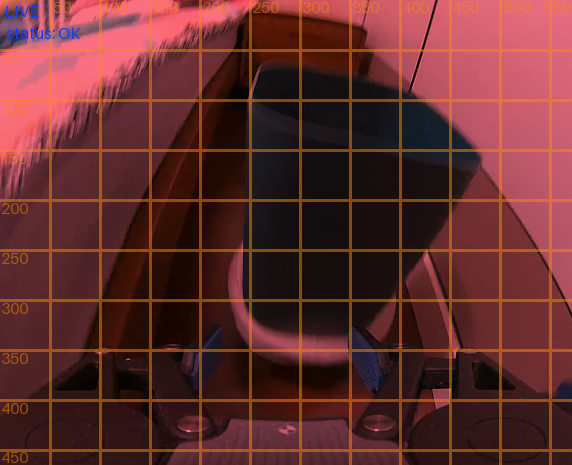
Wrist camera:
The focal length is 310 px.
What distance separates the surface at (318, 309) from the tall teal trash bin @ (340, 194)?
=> approx 16.7 centimeters
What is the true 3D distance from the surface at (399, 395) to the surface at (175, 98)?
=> Best guess: 51.1 centimeters.
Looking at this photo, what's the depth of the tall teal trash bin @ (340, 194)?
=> I'd say 22.5 centimeters.
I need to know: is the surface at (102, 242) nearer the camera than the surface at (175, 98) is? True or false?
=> true
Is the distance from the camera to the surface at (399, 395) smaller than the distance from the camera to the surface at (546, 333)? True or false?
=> true
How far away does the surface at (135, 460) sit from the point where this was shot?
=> 4.1 centimeters, roughly.
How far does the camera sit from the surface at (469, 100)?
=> Close to 50.1 centimeters.
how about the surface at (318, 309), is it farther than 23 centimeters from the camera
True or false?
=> true
